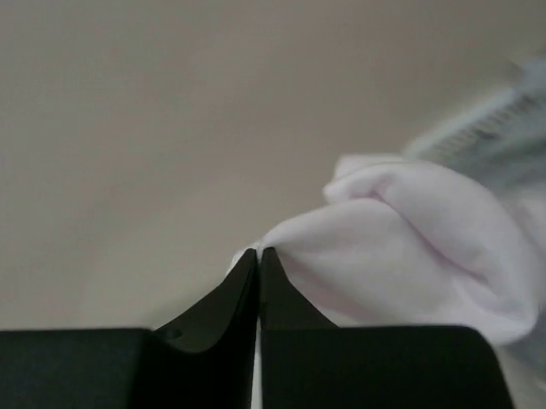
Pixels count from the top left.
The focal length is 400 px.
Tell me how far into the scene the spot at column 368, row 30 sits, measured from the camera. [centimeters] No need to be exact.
37 cm
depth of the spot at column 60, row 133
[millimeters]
411 mm
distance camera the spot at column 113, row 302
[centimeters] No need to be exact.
69 cm
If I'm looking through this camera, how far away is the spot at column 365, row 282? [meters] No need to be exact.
0.17 m
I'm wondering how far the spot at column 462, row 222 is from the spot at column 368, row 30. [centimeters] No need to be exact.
26 cm
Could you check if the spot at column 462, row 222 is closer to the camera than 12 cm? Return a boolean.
False
